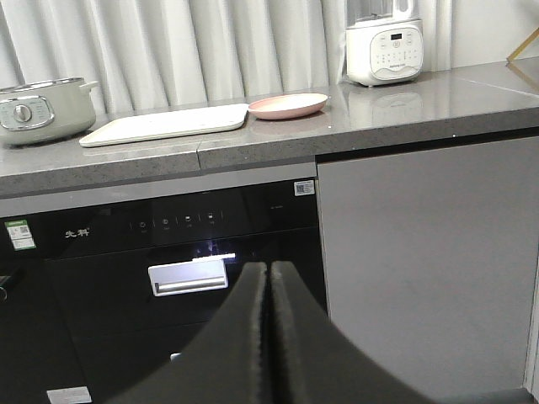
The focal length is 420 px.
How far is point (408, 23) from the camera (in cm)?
110.6
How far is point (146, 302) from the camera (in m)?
0.936
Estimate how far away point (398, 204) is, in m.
0.861
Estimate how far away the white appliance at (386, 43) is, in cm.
112.2
